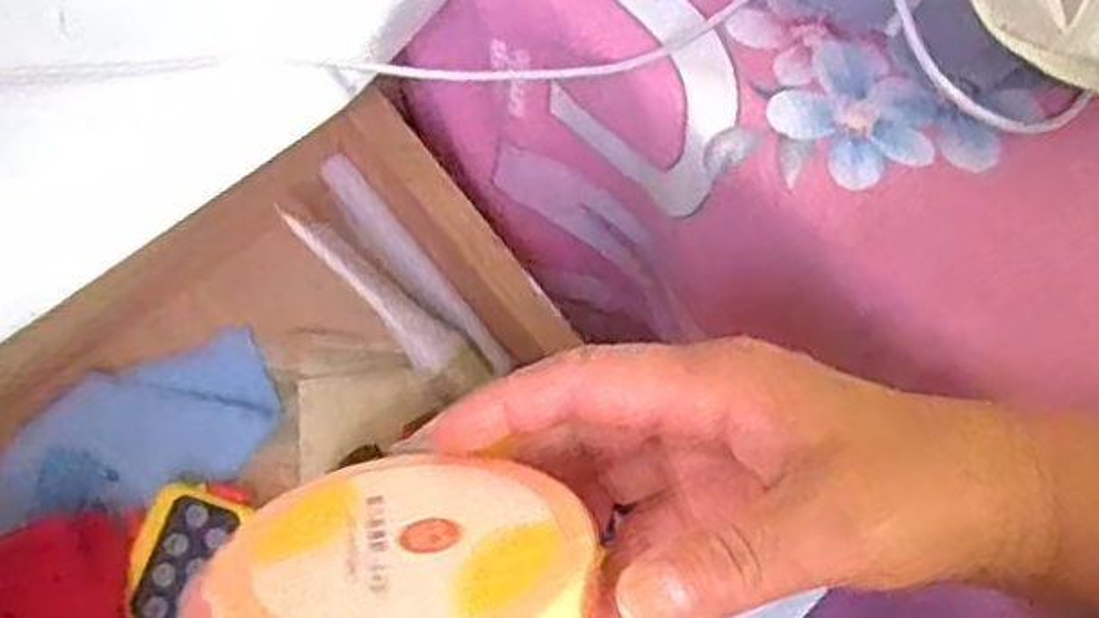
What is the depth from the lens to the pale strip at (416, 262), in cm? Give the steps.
Opposite edges: (325, 160), (501, 374)
True size across the line of sight ≈ 12.4 cm
Size in pixels = sqrt((501 - 325)^2 + (374 - 160)^2) = 277 px
Focal length ≈ 1050 px
Depth = focal length * true size / size in pixels = 1050 * 12.4 / 277 = 47.0 cm
